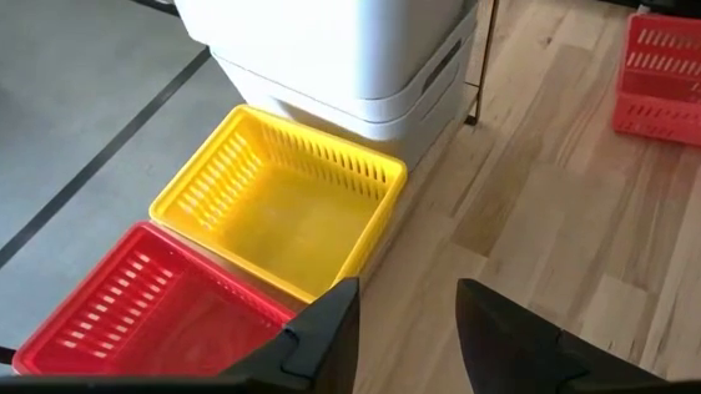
**How far should the hand move laterally to line up with the yellow basket seen at column 280, row 197?**
Roughly 109 millimeters left.

**to point at the red basket seen at column 160, row 317 how must the gripper move in left right and up down**
About 201 millimeters left and 136 millimeters down.

**Teleop check — nudging the hand 600 millimeters forward, would it still be short of the yellow basket seen at column 280, row 197?**
no

**How much does the wrist need to advance for the fingertips to be even with the red basket seen at column 160, row 317?**
Roughly 205 millimeters ahead of the tips.

